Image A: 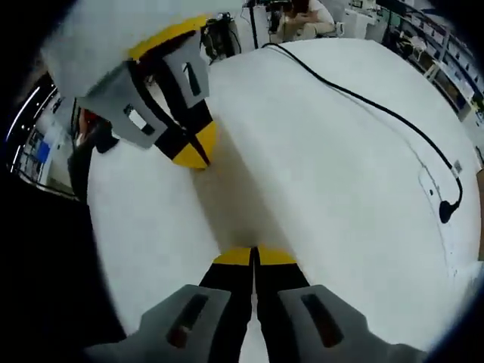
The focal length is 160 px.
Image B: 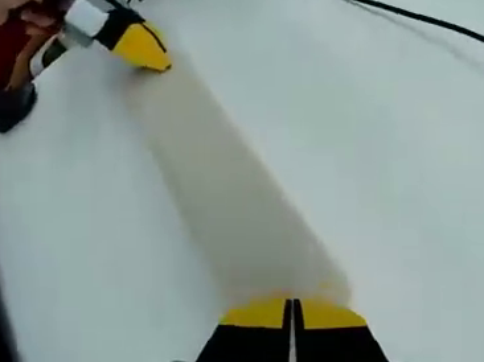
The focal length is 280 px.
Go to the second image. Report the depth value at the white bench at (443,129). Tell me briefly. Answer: The depth of the white bench at (443,129) is 17.4 cm.
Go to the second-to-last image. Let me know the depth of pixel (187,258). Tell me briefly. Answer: The z-distance from the camera to pixel (187,258) is 14.9 cm.
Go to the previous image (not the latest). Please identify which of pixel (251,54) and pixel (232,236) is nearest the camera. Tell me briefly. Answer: Between pixel (232,236) and pixel (251,54), the nearer to the camera turns out to be pixel (232,236).
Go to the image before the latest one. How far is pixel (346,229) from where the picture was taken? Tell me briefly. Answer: Measured from the camera, pixel (346,229) is 14.2 cm away.
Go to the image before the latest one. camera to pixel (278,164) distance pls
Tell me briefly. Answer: From where the picture was taken, pixel (278,164) is about 17.4 cm away.
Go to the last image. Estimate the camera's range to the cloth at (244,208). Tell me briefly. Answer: Seen from the camera, the cloth at (244,208) lies at a depth of 18.2 cm.
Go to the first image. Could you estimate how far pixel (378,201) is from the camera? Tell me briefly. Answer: Pixel (378,201) appears at a camera distance of 14.5 cm.
